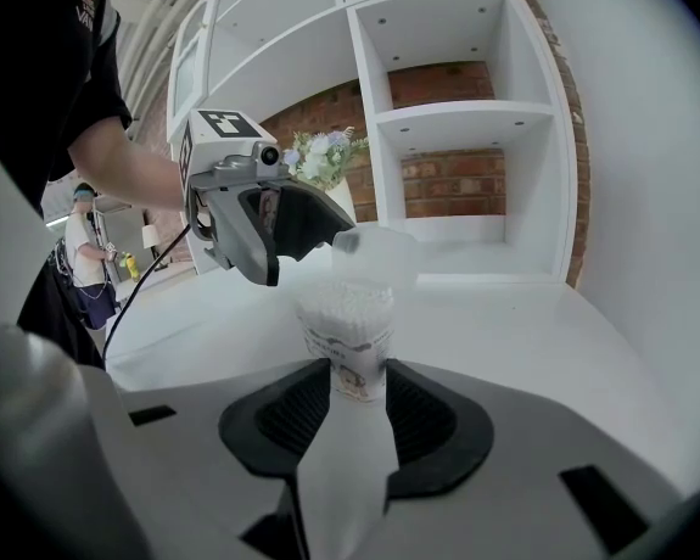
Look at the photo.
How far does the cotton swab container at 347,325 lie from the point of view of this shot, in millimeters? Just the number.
93
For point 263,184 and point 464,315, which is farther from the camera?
point 464,315
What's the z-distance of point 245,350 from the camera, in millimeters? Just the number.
200
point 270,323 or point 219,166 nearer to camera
point 219,166
